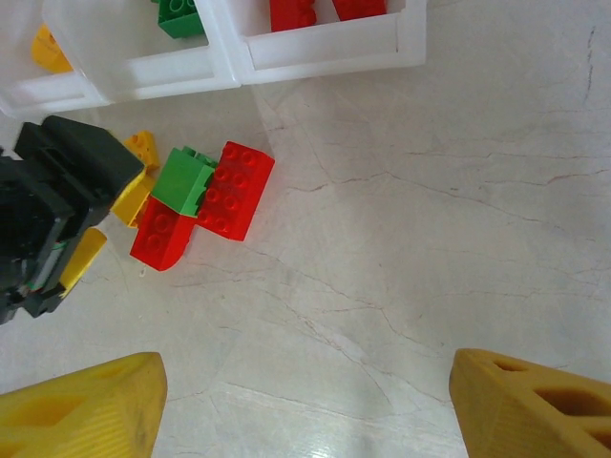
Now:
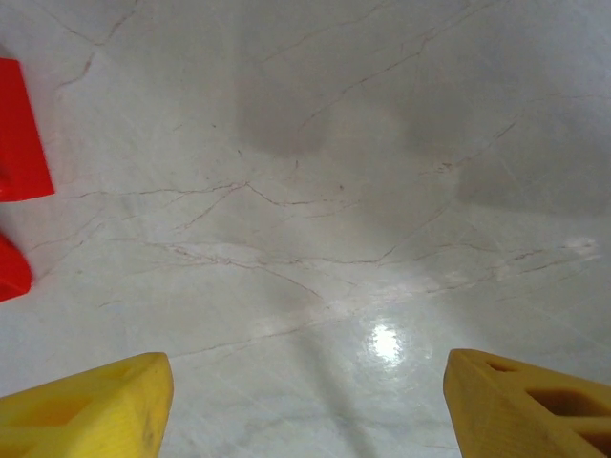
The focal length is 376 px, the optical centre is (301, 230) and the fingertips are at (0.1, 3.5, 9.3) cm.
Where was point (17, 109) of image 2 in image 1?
[259, 187]
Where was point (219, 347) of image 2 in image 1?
[294, 402]
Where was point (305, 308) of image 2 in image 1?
[375, 406]
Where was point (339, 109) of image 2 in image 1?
[464, 300]
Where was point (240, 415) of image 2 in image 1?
out of view
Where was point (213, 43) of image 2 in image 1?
[407, 222]
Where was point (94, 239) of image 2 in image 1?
[250, 283]
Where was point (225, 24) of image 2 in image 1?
[420, 218]
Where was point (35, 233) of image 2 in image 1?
[208, 256]
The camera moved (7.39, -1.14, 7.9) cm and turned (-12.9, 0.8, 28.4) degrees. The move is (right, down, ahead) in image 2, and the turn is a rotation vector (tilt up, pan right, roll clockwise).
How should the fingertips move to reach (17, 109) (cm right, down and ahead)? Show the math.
Same point in image 1: (259, 187)
Lens distortion: small
Corrected for the turn = (259, 187) rotated by (12.9, -0.8, -28.4) degrees = (214, 129)
Shift in x = 214 - 17 = 197 px
Pixels from centre = 214 - 301 = -87 px
Depth = (focal length * move right - pixels from centre * move ahead) / shift = (376 * 7.39 - (-87) * 7.9) / 197 = (2778.64 - (-687.3)) / 197 = 3465.94 / 197 = 17.6 cm
Right of the camera = (x - centre x) * depth / focal length = (17 - 301) * 17.6 / 376 = -13.3 cm
Down from the camera = (y - centre y) * depth / focal length = (109 - 230) * 17.6 / 376 = -5.7 cm
From the fingertips = (right, down, depth) - fingertips = (-13.3, -5.7, 17.6) - (0.1, 3.5, 9.3) = (-13.4, -9.2, 8.3) cm
If I closed now, would that point be between the fingertips? no
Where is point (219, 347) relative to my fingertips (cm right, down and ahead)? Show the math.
Same point in image 1: (294, 402)
Lens distortion: small
Corrected for the turn = (294, 402) rotated by (12.9, -0.8, -28.4) degrees = (347, 296)
Shift in x = 347 - 219 = 128 px
Pixels from centre = 347 - 301 = 46 px
Depth = (focal length * move right - pixels from centre * move ahead) / shift = (376 * 7.39 - 46 * 7.9) / 128 = (2778.64 - 363.4) / 128 = 2415.24 / 128 = 18.9 cm
Right of the camera = (x - centre x) * depth / focal length = (219 - 301) * 18.9 / 376 = -4.1 cm
Down from the camera = (y - centre y) * depth / focal length = (347 - 230) * 18.9 / 376 = 5.9 cm
From the fingertips = (right, down, depth) - fingertips = (-4.1, 5.9, 18.9) - (0.1, 3.5, 9.3) = (-4.2, 2.4, 9.6) cm
If I closed now, would that point be between the fingertips? no
